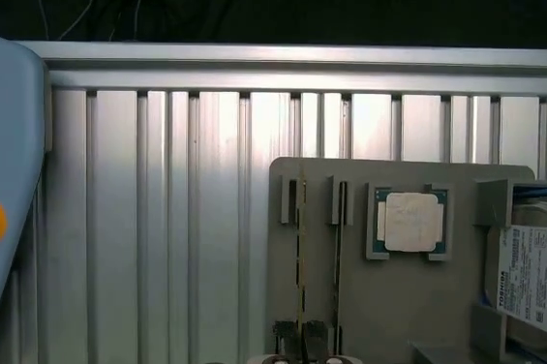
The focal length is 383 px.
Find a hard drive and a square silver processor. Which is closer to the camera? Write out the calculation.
Hard drive: pixel (541, 283), depth: about 23.0 cm
Square silver processor: pixel (411, 223), depth: about 28.1 cm
Compare the depths: 23.0 < 28.1
Closer: hard drive
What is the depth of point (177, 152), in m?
0.298
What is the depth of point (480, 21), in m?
1.137
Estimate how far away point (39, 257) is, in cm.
29.8
